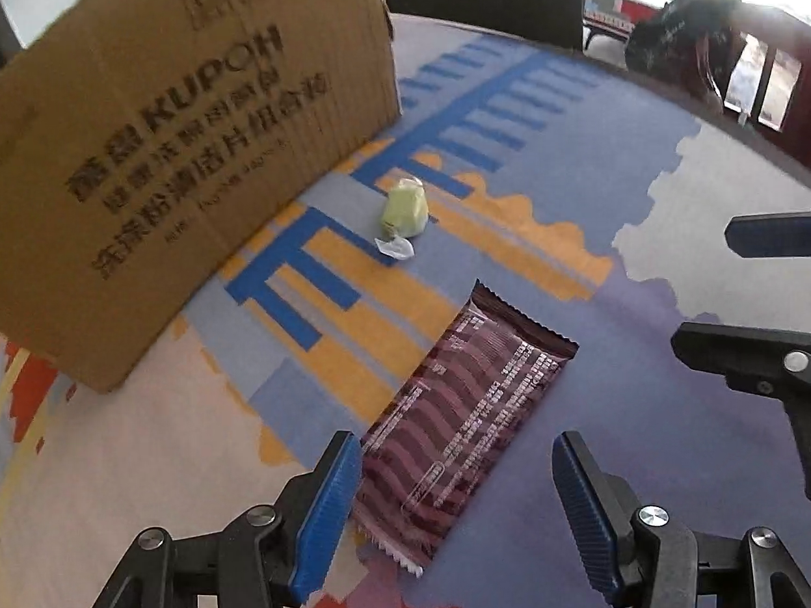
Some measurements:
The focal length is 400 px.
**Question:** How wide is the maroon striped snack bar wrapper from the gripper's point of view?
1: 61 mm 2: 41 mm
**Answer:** 2

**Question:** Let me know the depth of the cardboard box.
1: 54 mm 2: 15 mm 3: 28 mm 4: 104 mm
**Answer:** 4

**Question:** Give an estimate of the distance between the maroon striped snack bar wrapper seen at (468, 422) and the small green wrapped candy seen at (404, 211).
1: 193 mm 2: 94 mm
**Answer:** 2

